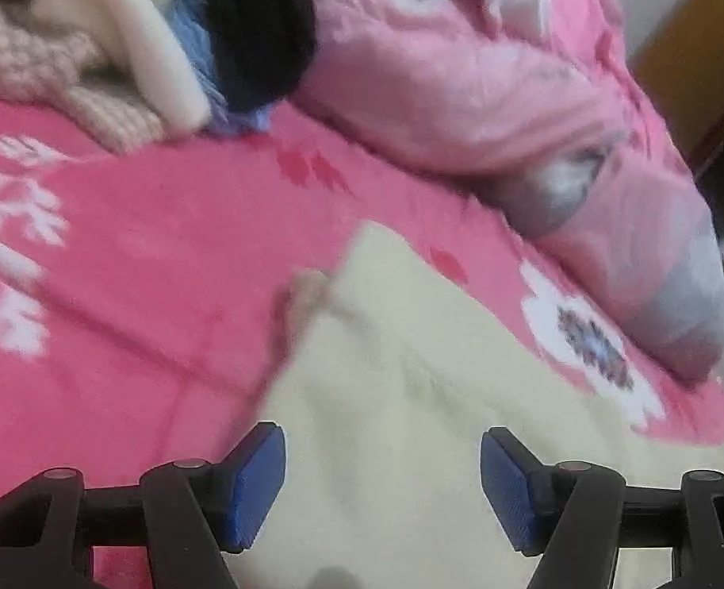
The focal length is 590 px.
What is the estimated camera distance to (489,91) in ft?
2.256

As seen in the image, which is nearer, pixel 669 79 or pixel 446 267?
pixel 446 267

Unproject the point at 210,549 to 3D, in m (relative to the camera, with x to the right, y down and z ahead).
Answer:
(-0.021, 0.035, 0.075)

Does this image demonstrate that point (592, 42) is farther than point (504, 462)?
Yes

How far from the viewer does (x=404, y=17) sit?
68.3 centimetres

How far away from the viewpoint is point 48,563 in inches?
2.55

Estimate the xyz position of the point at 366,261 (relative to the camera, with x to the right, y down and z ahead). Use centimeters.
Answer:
(0.3, -1.8, 31.6)

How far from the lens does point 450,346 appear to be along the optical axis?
305 mm

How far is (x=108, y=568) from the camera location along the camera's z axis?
0.147 metres

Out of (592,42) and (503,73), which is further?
(592,42)

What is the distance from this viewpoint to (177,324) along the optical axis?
0.261 meters

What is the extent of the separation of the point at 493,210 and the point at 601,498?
0.748 m

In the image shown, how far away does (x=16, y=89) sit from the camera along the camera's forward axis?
0.306m

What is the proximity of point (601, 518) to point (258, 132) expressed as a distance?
512 mm

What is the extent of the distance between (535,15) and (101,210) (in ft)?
2.514

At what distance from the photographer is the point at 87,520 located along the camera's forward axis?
8.4 cm

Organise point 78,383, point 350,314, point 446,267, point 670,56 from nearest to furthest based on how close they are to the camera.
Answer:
point 78,383 < point 350,314 < point 446,267 < point 670,56

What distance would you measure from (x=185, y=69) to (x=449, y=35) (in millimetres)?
409

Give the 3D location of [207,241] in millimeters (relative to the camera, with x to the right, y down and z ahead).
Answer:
(-90, -31, 337)

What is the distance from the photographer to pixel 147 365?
0.230 meters

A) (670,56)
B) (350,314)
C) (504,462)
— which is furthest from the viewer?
(670,56)

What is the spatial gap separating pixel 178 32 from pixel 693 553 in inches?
17.22

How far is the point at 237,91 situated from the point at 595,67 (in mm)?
801
